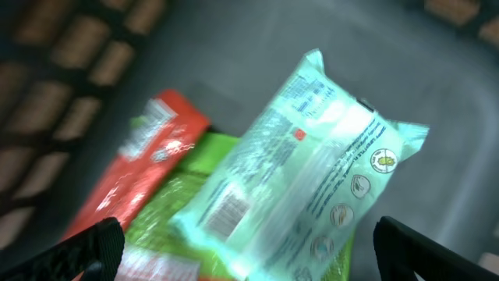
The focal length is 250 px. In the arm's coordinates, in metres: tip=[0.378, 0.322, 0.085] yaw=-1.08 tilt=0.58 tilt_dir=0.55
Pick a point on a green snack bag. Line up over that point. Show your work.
Green snack bag: at (295, 184)
Where the gripper would land: (251, 214)
Error right in the image ≈ 0.023 m
Error up in the image ≈ 0.015 m
Image right, in the arm's axes = (cos(yaw), sin(yaw)) = (cos(-1.08), sin(-1.08)) = (0.471, -0.882)
Image up, in the arm's axes = (-sin(yaw), cos(yaw)) = (0.882, 0.471)
Move = error right × image right + error up × image up = 0.023 × (0.471, -0.882) + 0.015 × (0.882, 0.471) = (0.024, -0.013) m
Goal = tip + move = (0.378, 0.322) + (0.024, -0.013) = (0.402, 0.309) m
Length of the move = √(0.024² + (-0.013)²) = 0.027 m
Already lined up (within 0.02 m)? 0.027 ≥ 0.02, so no
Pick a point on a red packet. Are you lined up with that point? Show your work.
Red packet: at (160, 141)
Where the gripper would land: (251, 214)
Error right in the image ≈ -0.050 m
Error up in the image ≈ 0.038 m
Image right, in the arm's axes = (cos(yaw), sin(yaw)) = (cos(-1.08), sin(-1.08)) = (0.471, -0.882)
Image up, in the arm's axes = (-sin(yaw), cos(yaw)) = (0.882, 0.471)
Move = error right × image right + error up × image up = -0.050 × (0.471, -0.882) + 0.038 × (0.882, 0.471) = (0.010, 0.062) m
Goal = tip + move = (0.378, 0.322) + (0.010, 0.062) = (0.388, 0.384) m
Length of the move = √(0.010² + 0.062²) = 0.063 m
Lined up (within 0.02 m)? 0.063 ≥ 0.02, so no
